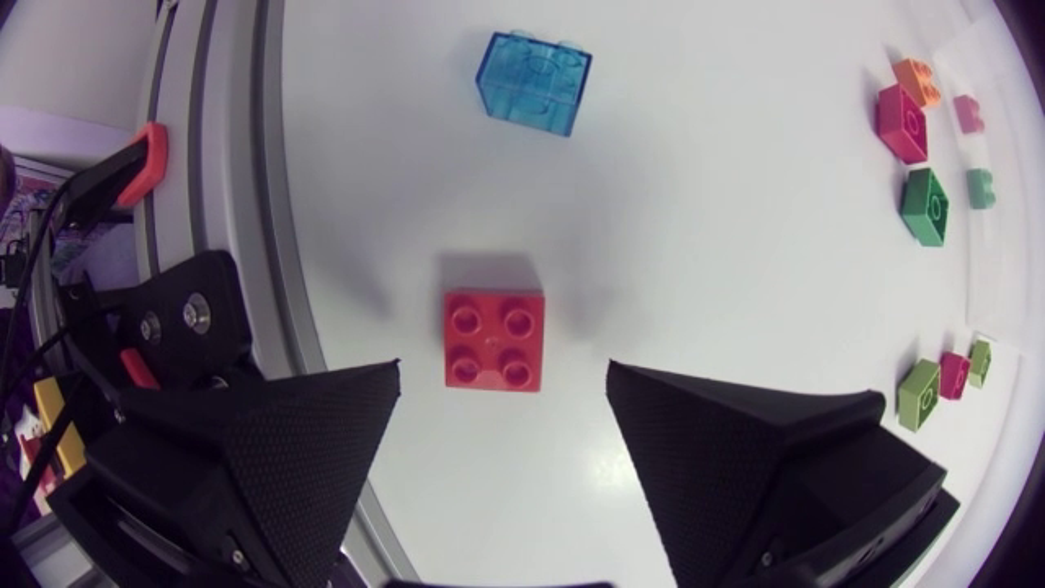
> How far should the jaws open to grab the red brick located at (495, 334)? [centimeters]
3.2 centimeters
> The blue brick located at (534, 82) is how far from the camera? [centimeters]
9.8 centimeters
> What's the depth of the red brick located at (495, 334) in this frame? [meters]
0.115 meters
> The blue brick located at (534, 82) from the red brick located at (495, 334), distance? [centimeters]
7.8 centimeters
